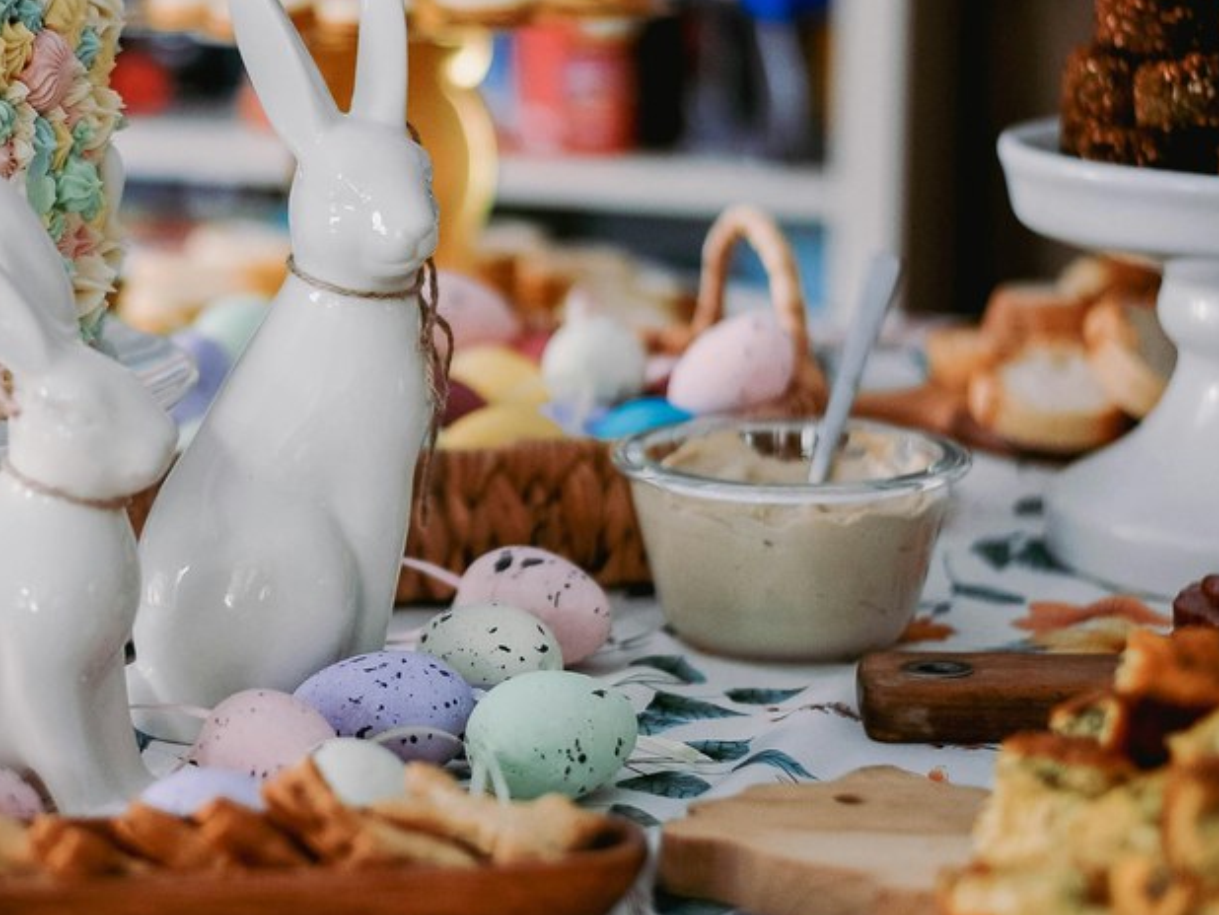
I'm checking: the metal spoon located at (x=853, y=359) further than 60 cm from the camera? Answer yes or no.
Yes

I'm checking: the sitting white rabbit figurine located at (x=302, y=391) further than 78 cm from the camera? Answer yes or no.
Yes

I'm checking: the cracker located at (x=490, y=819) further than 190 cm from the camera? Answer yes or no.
No

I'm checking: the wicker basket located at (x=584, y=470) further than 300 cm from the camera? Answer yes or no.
No

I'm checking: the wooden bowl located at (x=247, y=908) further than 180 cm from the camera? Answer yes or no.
No

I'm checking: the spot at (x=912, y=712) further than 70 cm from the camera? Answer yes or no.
Yes

